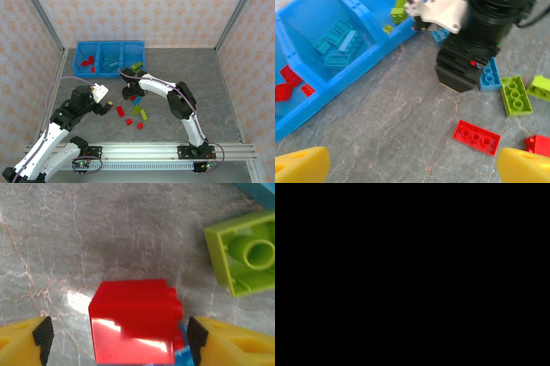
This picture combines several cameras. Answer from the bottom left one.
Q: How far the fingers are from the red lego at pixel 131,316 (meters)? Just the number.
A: 0.010
